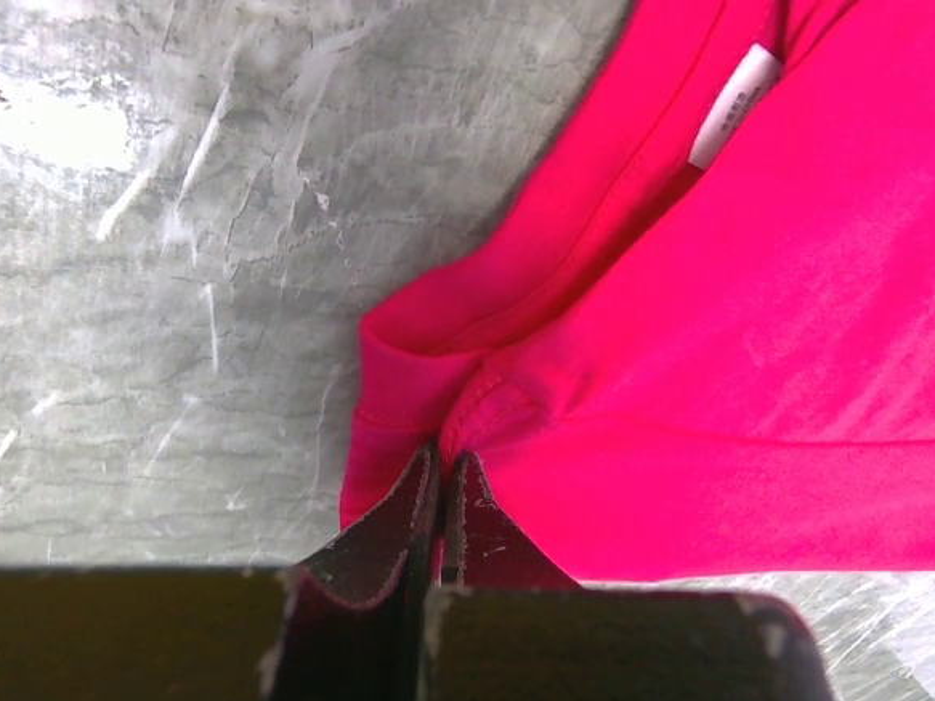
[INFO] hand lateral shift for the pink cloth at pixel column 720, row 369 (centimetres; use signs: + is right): +7
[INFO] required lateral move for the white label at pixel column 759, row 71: right
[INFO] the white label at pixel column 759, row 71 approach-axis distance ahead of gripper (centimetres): 5
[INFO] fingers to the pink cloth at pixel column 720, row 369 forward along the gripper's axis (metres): 0.03
